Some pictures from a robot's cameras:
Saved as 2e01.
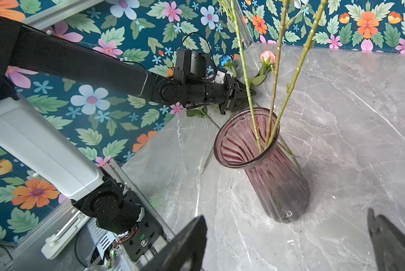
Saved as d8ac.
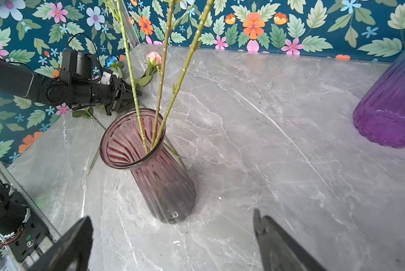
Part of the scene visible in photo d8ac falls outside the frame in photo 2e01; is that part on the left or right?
right

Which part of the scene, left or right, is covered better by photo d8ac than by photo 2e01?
right

